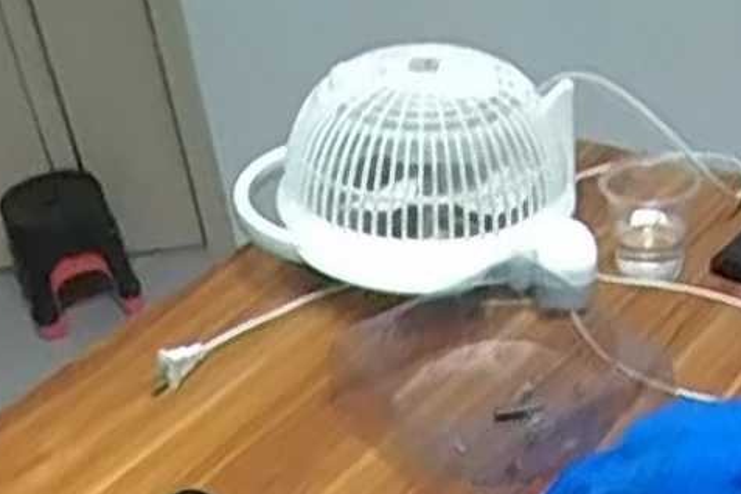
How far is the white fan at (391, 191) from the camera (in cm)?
90.2
